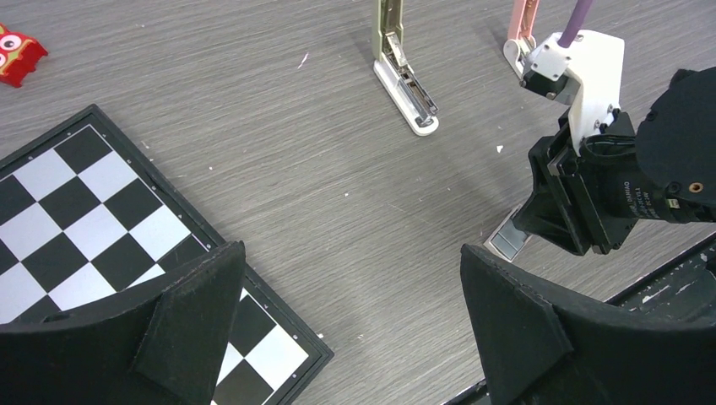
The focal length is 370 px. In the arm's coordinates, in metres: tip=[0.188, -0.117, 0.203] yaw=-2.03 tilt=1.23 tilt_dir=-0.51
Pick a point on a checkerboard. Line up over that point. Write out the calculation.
Checkerboard: pixel (103, 229)
Where the gripper would land: (323, 297)
Gap right in the image ≈ -0.186 m
Gap up in the image ≈ 0.049 m
Image right, in the arm's axes = (cos(yaw), sin(yaw)) = (cos(-2.03), sin(-2.03)) = (-0.443, -0.896)
Image up, in the arm's axes = (-sin(yaw), cos(yaw)) = (0.896, -0.443)
Move = gap right * image right + gap up * image up = -0.186 * (-0.443, -0.896) + 0.049 * (0.896, -0.443) = (0.126, 0.145) m
Target = tip + move = (0.188, -0.117) + (0.126, 0.145) = (0.314, 0.028) m
Distance to move = sqrt(0.126^2 + 0.145^2) = 0.192 m
Lined up before moving (within 0.02 m)? 0.192 >= 0.02, so no
